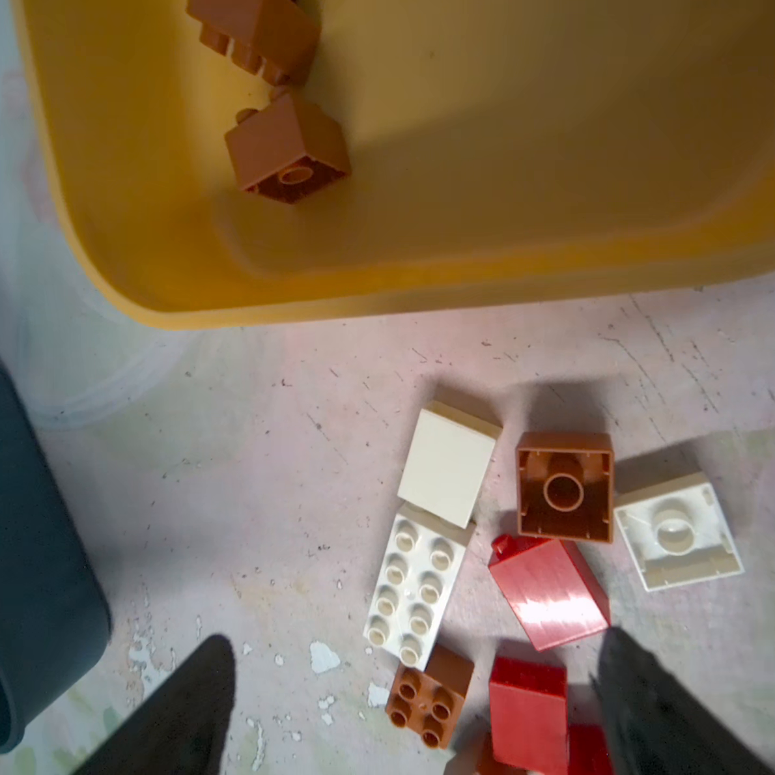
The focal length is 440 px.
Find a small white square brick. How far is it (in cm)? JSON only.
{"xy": [452, 442], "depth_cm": 17.7}
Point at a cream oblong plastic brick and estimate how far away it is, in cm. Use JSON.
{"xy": [669, 518], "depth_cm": 15.5}
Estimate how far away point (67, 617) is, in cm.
27.2
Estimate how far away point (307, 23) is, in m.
0.17
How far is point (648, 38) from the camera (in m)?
0.14
